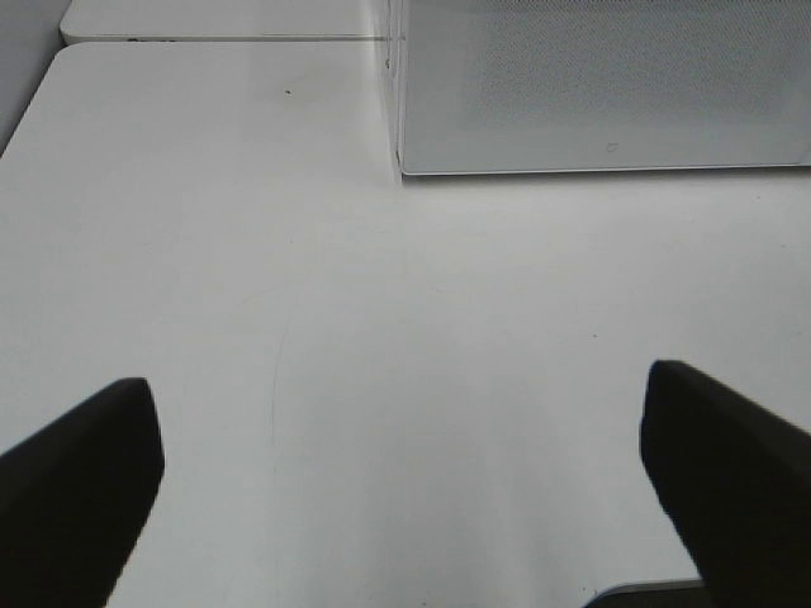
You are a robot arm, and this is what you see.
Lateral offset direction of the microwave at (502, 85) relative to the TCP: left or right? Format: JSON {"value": "right"}
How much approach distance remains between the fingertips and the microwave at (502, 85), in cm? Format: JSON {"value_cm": 39.1}
